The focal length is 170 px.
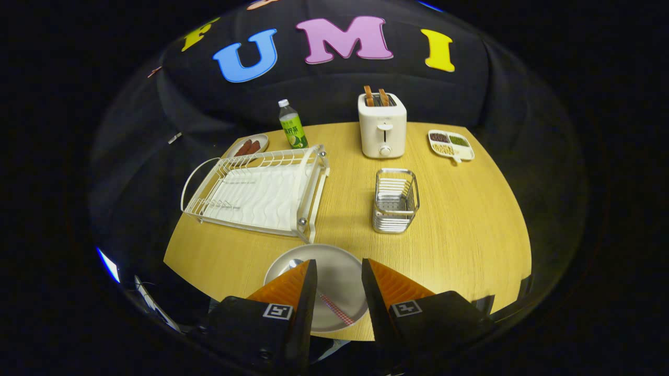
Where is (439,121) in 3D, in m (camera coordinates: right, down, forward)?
(0.501, -0.419, 0.675)

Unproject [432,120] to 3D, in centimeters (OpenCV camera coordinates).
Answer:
(45.3, -41.8, 67.2)

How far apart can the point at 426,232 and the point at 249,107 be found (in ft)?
2.86

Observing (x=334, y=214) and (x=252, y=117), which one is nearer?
(x=334, y=214)

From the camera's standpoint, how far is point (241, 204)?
40.7 centimetres

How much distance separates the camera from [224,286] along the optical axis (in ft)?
0.85

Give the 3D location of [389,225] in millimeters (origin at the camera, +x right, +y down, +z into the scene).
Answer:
(86, 60, 281)

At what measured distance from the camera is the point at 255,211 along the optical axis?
38.5 cm

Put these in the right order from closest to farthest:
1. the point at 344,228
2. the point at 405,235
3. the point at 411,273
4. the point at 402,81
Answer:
the point at 411,273
the point at 405,235
the point at 344,228
the point at 402,81

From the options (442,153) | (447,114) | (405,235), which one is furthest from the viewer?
(447,114)

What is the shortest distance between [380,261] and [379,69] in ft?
2.46

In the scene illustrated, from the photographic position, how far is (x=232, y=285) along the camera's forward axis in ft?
0.86

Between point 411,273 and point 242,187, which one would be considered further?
point 242,187

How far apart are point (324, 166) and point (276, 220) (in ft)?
0.65

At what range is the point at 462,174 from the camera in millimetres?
378

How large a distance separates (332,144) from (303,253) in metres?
0.40

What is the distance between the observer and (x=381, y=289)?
3.56 inches

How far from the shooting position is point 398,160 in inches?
17.43

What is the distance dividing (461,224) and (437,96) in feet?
2.24

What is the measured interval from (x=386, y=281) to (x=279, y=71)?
2.625 ft

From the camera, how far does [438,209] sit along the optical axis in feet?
1.06

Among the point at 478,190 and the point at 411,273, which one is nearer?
the point at 411,273

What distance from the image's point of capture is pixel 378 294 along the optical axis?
0.09 meters
